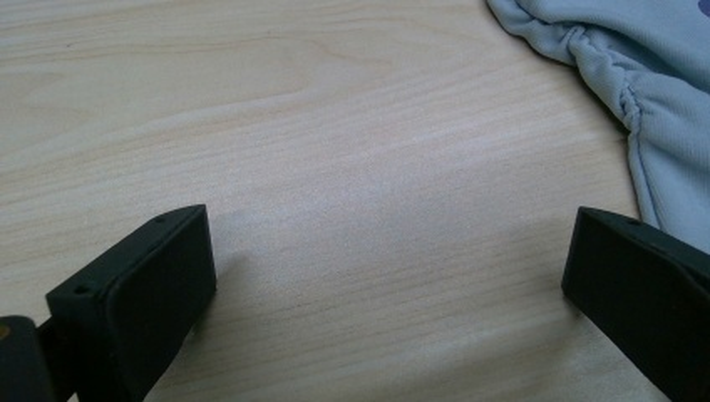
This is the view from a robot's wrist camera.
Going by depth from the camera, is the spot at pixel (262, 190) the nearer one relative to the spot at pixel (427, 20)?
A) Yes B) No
A)
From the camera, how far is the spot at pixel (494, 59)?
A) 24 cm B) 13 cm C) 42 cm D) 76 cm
B)
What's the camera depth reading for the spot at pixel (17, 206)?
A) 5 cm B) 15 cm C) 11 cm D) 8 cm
C)
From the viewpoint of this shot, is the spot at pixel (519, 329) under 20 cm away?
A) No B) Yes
B)
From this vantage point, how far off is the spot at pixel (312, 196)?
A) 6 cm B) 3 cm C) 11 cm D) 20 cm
C)
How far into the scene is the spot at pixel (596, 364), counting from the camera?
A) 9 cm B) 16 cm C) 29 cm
A)
